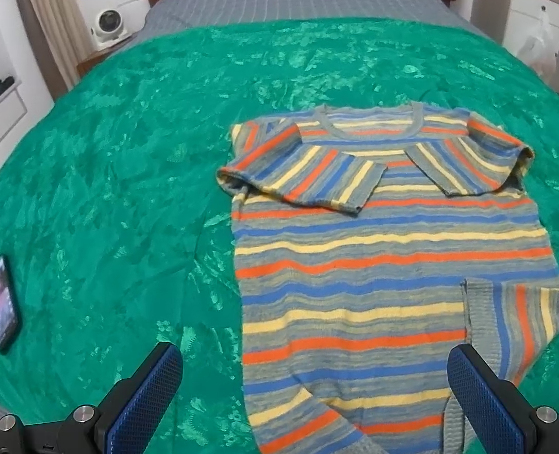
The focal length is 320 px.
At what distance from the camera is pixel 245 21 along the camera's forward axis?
41.03 inches

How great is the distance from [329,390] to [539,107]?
2.216 feet

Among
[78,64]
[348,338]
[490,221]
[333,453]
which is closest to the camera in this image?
[333,453]

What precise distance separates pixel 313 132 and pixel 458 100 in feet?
0.98

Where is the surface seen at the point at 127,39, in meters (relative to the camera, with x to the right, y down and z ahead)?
(-0.989, -1.192, 1.592)

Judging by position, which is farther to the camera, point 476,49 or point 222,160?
point 476,49

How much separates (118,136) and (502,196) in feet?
2.02

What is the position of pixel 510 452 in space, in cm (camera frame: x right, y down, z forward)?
(5.6, 5.5, 4.8)

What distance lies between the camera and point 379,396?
217mm

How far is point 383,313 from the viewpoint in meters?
0.26

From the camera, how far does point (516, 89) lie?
513 millimetres

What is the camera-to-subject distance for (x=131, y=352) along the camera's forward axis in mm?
269

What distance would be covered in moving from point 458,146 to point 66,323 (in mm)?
550

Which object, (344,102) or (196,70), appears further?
(196,70)

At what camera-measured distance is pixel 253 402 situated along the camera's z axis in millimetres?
230

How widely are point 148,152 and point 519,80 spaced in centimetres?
81.2

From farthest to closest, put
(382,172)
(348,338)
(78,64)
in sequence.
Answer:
1. (78,64)
2. (382,172)
3. (348,338)

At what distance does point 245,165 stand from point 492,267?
0.30 meters

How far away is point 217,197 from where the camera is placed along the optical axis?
0.38 m

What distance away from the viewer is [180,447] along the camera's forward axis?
0.720 feet

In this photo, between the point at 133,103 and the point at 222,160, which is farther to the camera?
the point at 133,103

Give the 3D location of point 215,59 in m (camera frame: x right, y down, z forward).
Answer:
(-0.171, -0.431, 0.725)

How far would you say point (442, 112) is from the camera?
443 millimetres
